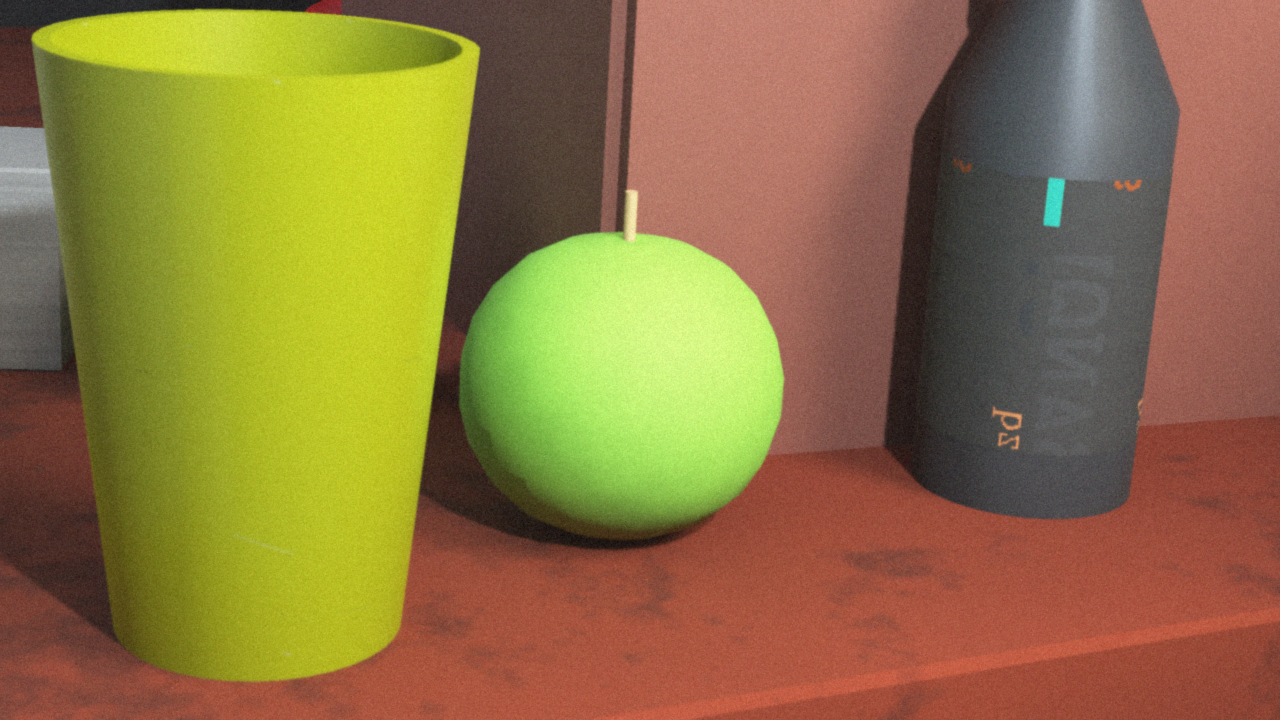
Input: Camera-to-pixel <305, 111> range? Tell me briefly.
Output: Close to 32.5 centimeters.
Input: Camera distance of the cup at <255, 316>? Tell me briefly.
Output: It's 33.6 centimeters away.
Input: How far off is pixel <497, 508> from whoever took this picture? Tell me briefly.
Output: Around 44.9 centimeters.
Input: From the camera, how far is pixel <1008, 117>? Tell me briefly.
Output: The camera is 44.0 centimeters from pixel <1008, 117>.
